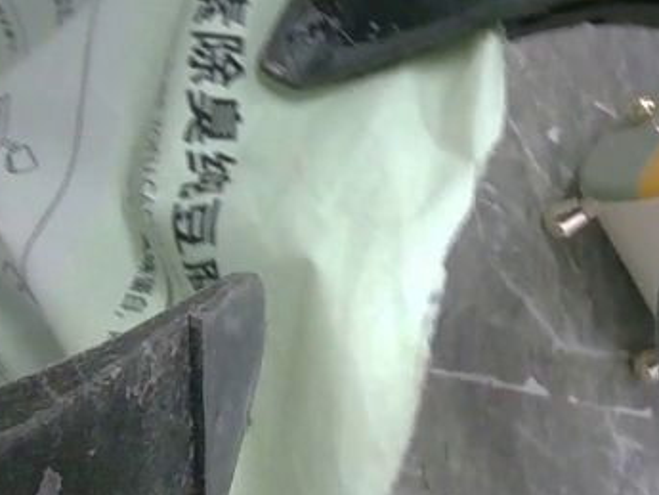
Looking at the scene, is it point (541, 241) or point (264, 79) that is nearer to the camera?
point (264, 79)

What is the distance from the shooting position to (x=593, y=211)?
19.72 inches

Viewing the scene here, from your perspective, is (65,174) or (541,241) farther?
(541,241)

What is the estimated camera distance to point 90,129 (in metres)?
0.215

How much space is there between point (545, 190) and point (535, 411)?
0.147 m

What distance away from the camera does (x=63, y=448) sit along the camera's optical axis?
0.089m

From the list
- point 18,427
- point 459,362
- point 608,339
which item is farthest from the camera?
point 608,339

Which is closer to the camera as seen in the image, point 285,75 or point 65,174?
point 285,75

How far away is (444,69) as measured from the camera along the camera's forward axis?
0.597 ft

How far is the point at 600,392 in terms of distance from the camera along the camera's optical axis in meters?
0.533

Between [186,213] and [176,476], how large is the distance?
0.079 meters

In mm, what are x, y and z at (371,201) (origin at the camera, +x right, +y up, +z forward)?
(9, 10, 174)

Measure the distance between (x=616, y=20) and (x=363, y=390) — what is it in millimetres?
112

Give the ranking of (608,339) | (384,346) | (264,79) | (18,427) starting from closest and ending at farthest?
1. (18,427)
2. (384,346)
3. (264,79)
4. (608,339)

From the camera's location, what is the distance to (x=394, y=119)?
180mm

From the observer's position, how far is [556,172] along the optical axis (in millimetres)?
555

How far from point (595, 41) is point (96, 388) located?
596 millimetres

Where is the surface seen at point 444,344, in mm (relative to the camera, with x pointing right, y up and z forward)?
(64, -54, 462)

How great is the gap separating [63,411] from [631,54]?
0.644m

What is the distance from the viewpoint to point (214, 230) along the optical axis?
0.596ft

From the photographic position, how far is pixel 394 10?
7.04 inches

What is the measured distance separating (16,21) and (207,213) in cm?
10.5

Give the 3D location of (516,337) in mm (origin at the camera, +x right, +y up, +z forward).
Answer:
(114, -55, 497)
